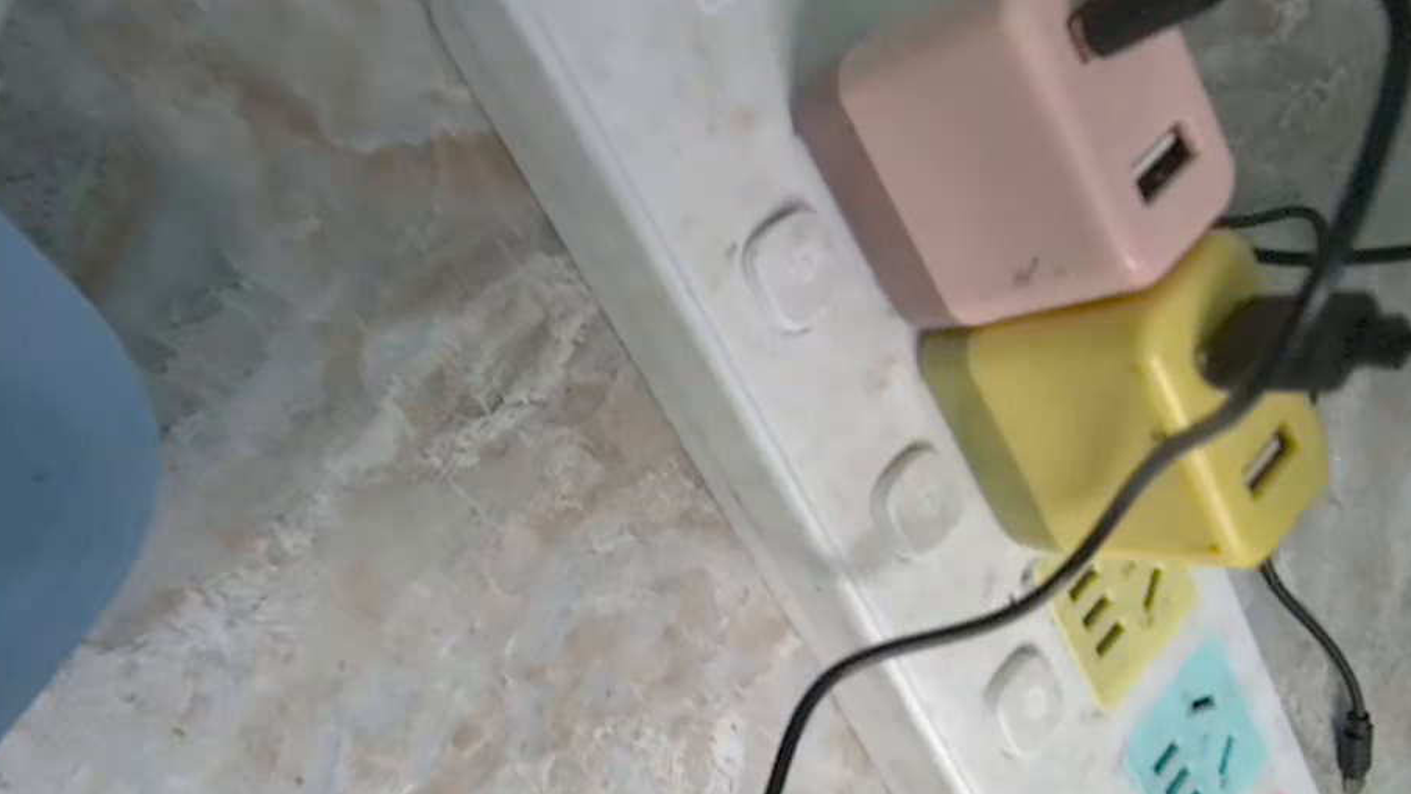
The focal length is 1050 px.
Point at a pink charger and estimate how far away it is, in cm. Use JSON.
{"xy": [1026, 170], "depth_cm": 13.0}
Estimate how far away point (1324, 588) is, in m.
0.28
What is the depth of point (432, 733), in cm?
16.3
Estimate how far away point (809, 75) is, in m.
0.16
